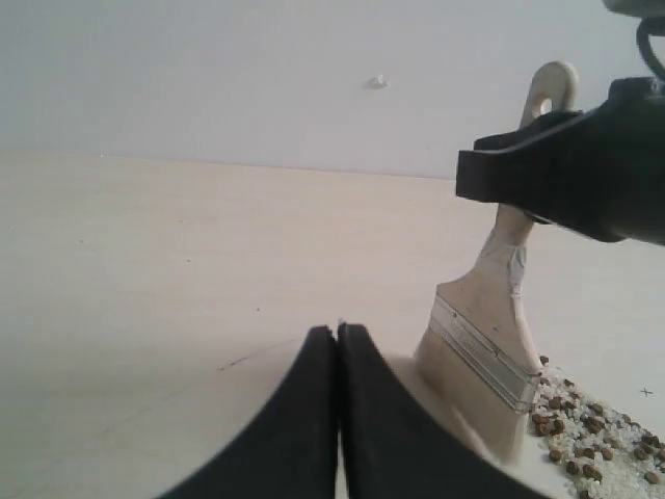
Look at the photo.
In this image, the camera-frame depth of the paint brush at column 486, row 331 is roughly 12 inches.
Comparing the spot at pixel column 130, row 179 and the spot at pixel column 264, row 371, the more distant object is the spot at pixel column 130, row 179.
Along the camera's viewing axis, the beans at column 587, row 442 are 14 inches out.
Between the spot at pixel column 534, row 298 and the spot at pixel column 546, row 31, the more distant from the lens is the spot at pixel column 546, row 31.
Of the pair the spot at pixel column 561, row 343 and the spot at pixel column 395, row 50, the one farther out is the spot at pixel column 395, row 50.
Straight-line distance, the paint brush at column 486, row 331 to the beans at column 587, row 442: 5 inches.
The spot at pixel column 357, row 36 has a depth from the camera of 24 inches.
